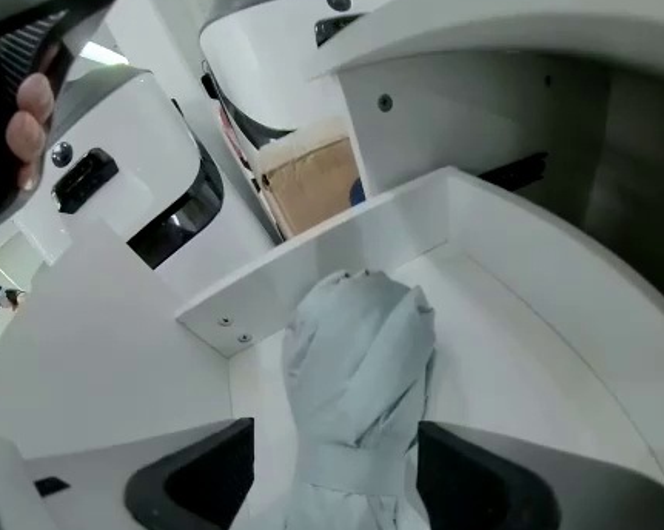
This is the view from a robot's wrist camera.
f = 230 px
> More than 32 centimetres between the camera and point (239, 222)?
Yes
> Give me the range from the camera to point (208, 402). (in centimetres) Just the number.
16.3
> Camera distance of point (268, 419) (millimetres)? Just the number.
168
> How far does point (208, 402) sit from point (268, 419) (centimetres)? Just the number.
5.4
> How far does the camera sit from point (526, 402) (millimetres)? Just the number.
114
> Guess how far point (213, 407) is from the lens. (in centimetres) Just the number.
16.5
